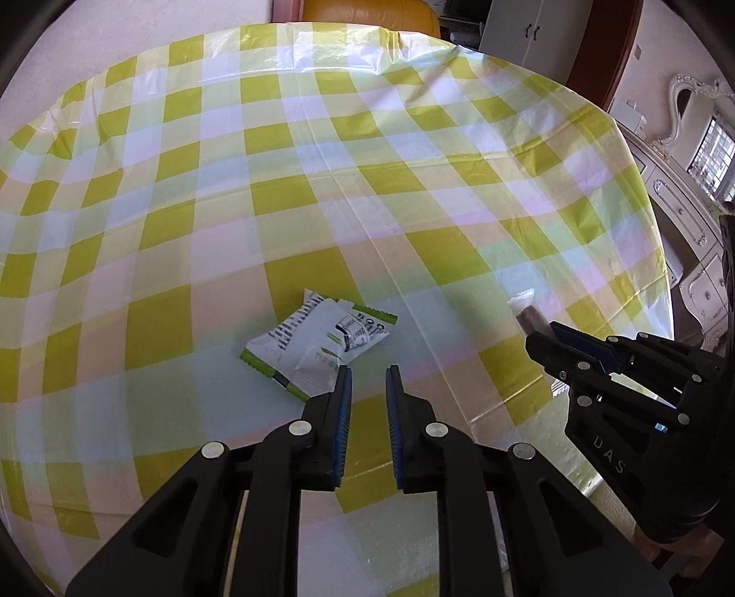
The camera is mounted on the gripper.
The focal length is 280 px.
Range to pixel (434, 508)?
A. 11.8 cm
B. 17.3 cm

A

Range to pixel (509, 391)?
A. 10.2 cm
B. 16.0 cm
C. 6.5 cm

B

Range to pixel (303, 203)?
A. 10.5 cm
B. 2.2 cm
C. 4.8 cm
D. 23.0 cm

D

Range to pixel (403, 188)?
A. 12.6 cm
B. 26.1 cm

B

Range to pixel (183, 246)?
A. 11.3 cm
B. 18.8 cm
C. 6.8 cm

B

Range to pixel (414, 348)?
A. 8.1 cm
B. 34.9 cm
C. 16.8 cm
D. 3.9 cm

C

